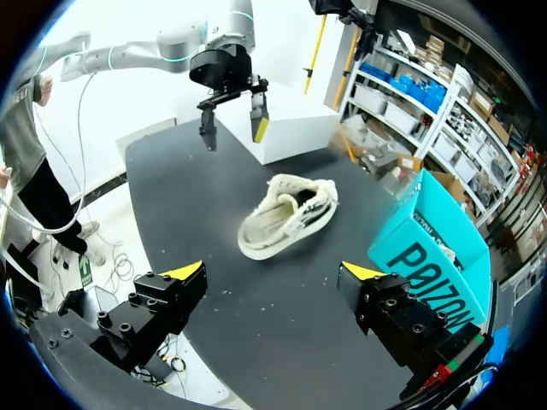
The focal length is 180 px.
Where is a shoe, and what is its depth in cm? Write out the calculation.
Pixel: (295, 208)
Edges: (269, 183), (300, 239)
Size in pixels = sqrt((300 - 269)**2 + (239 - 183)**2) = 64 px
Physical size ~ 12.4 cm
Distance from the camera = focal length * physical size / size in pixels = 180 * 12.4 / 64 = 34.9 cm
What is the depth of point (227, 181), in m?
0.448
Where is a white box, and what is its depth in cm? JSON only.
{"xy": [397, 117], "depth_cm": 151.3}
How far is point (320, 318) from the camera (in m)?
0.269
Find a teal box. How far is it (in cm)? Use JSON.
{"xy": [428, 219], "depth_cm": 42.3}
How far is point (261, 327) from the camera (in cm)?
24.8
